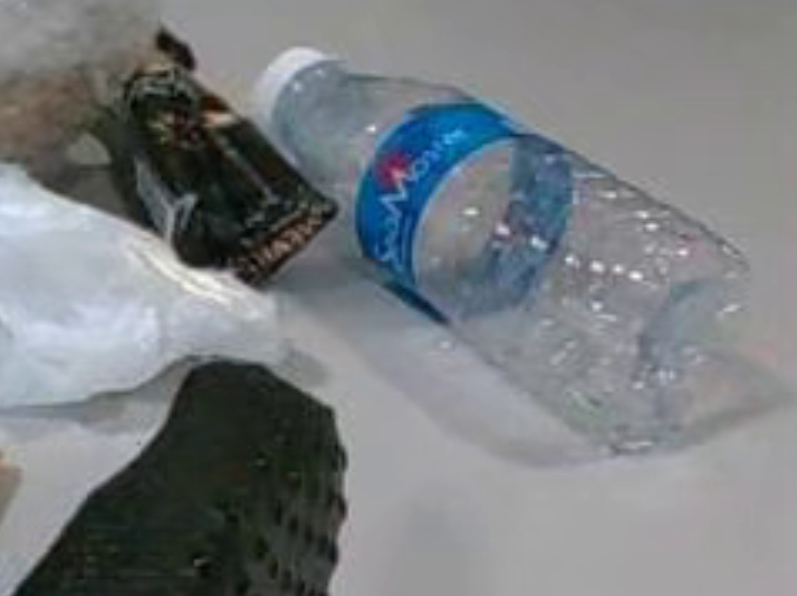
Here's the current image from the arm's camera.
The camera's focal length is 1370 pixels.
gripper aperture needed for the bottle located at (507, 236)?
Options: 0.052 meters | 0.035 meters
0.052 meters
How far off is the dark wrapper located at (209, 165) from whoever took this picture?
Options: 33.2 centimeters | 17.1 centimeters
33.2 centimeters
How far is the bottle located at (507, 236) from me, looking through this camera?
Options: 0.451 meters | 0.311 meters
0.311 meters
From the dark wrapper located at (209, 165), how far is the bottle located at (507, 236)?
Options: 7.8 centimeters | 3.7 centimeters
7.8 centimeters
